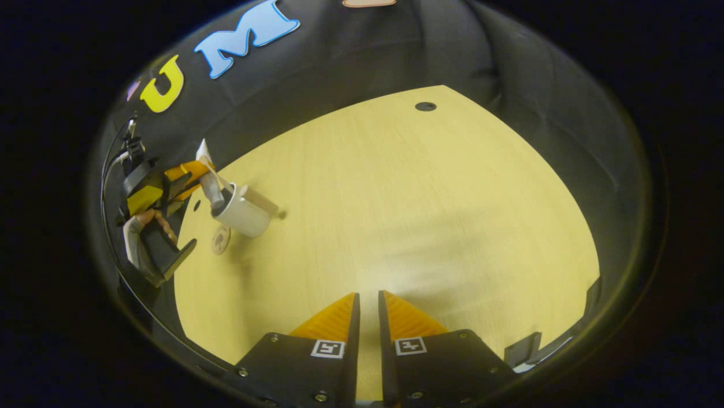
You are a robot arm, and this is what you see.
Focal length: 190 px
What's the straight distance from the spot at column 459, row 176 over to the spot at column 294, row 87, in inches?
21.0 in

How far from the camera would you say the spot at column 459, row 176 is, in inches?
10.9 in

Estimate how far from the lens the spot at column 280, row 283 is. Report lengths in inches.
10.4 in

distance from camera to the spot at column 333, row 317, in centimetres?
10.2 cm

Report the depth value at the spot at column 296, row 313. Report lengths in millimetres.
226 mm

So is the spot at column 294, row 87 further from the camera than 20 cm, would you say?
Yep

